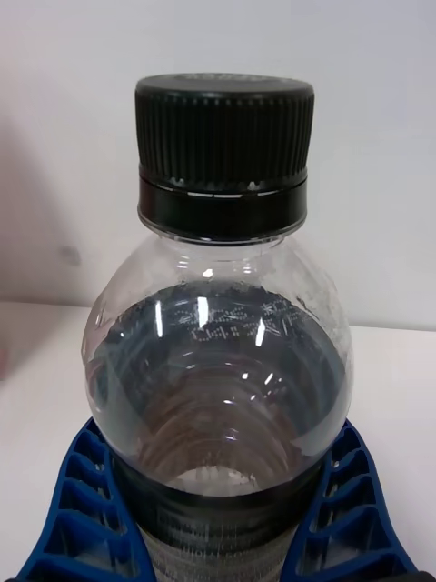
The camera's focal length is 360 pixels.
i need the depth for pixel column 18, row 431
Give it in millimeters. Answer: Roughly 219 mm from the viewpoint.
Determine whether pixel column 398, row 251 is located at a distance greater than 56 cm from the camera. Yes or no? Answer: No.
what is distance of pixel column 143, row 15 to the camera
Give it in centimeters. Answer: Estimated at 20.1 cm.
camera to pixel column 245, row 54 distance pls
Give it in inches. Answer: Its depth is about 8.2 in.
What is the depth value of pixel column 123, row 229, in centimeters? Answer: I'd say 27.9 cm.
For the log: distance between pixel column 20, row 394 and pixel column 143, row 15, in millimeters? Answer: Looks like 249 mm.
